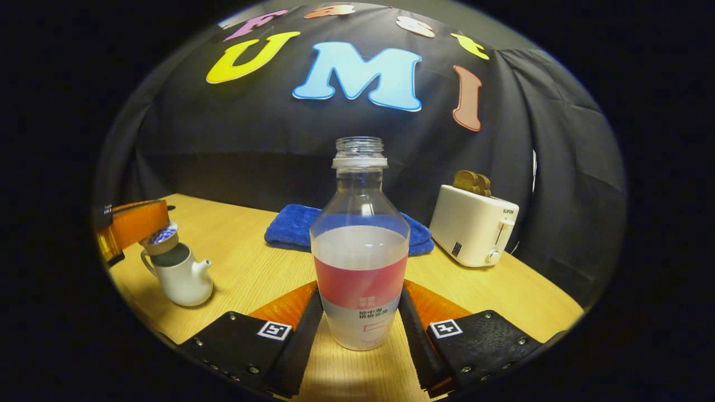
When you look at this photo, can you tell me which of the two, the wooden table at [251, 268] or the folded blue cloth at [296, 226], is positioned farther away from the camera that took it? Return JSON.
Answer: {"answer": "folded blue cloth"}
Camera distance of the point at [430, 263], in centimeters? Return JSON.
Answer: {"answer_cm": 31.0}
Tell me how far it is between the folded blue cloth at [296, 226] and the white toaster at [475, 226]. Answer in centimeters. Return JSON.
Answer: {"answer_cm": 33.5}
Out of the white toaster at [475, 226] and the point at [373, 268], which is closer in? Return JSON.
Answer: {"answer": "point at [373, 268]"}
